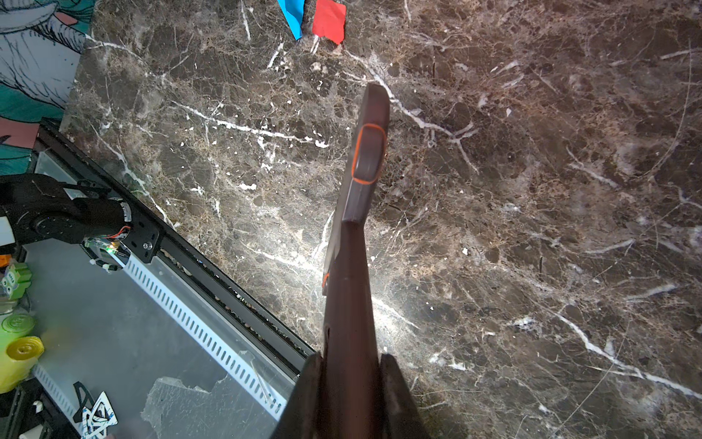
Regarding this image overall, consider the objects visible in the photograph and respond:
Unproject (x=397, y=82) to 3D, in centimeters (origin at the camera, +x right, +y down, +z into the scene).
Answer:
(6.4, -17.6, 31.7)

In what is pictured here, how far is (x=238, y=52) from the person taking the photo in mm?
385

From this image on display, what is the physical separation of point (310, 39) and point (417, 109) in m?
0.18

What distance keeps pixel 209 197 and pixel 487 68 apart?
433 mm

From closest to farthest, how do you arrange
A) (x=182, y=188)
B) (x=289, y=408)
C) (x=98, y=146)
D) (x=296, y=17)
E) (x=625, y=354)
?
(x=289, y=408) < (x=625, y=354) < (x=296, y=17) < (x=182, y=188) < (x=98, y=146)

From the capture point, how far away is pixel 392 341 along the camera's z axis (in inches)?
12.99

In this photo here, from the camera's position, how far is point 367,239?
0.34m

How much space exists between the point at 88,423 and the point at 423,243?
760 millimetres

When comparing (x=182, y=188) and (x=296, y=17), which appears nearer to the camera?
(x=296, y=17)

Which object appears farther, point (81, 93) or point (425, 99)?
point (81, 93)

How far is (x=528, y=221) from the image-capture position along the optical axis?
0.28 meters

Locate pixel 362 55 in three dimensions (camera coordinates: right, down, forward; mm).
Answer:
(19, -216, 329)

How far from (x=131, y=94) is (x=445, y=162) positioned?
564mm

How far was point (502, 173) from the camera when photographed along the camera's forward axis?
0.29m

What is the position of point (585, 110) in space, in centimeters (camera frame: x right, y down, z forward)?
(25.2, -11.7, 26.2)

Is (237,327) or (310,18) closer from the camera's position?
(310,18)

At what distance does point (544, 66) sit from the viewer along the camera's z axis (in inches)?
10.67

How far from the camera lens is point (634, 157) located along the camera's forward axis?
252mm

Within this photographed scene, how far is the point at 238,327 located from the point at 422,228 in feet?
1.06

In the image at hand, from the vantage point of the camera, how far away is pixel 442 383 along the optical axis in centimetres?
31.3

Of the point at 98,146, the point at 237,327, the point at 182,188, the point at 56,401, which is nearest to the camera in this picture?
the point at 237,327

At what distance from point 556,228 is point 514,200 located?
5.0cm

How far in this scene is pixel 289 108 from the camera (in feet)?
1.19
